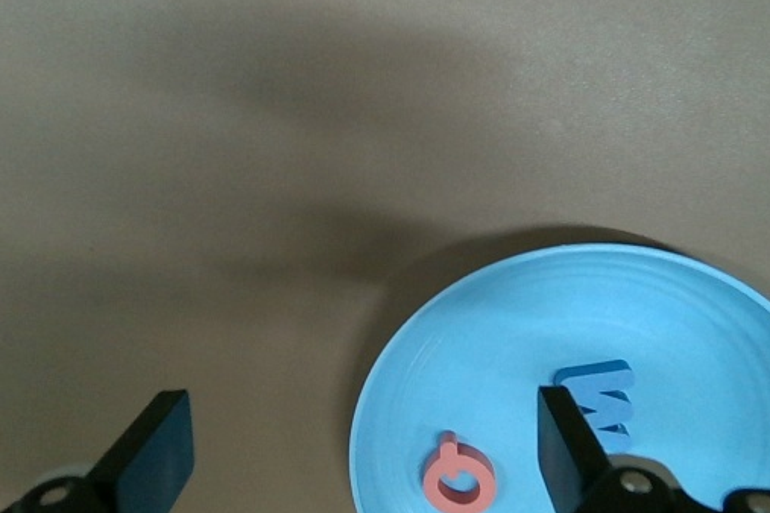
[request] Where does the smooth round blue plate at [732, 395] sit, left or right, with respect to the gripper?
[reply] Right.
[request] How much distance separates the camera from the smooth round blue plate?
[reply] 0.243 meters.
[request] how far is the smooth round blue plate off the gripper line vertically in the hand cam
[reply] Down 0.039 meters.
